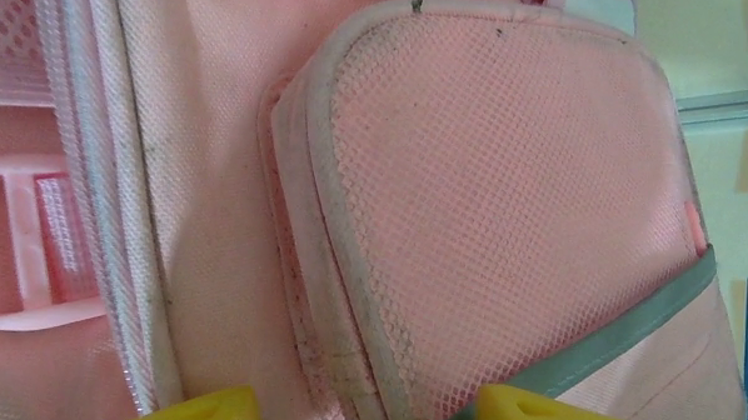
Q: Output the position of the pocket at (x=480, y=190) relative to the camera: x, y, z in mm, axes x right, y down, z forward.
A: 27, -8, 109
